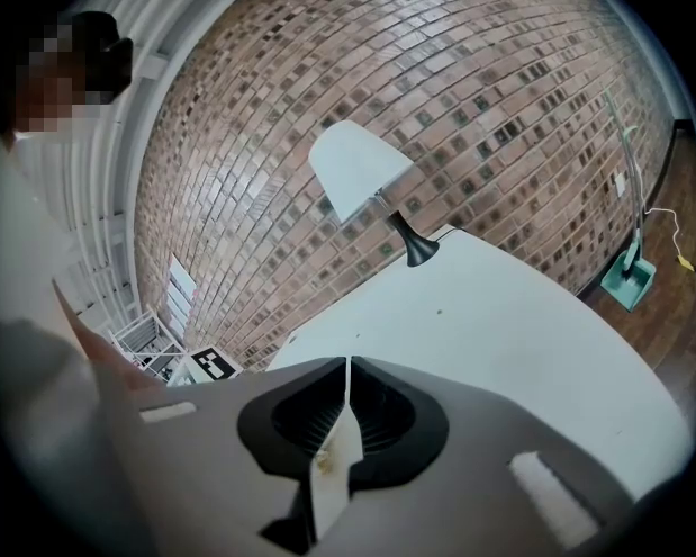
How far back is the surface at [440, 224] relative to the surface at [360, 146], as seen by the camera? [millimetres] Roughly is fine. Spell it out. two hundred millimetres
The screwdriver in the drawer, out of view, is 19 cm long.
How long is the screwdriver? The screwdriver is 19 cm long.
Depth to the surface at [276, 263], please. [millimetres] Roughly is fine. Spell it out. six hundred sixty-eight millimetres
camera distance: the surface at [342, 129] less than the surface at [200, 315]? yes
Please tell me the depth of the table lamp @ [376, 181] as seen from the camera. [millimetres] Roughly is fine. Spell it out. two hundred eighty-two millimetres
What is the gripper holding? It is holding a thin, flat white object with a brownish smudge on it.
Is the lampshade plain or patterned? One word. Plain
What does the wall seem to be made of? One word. Brick
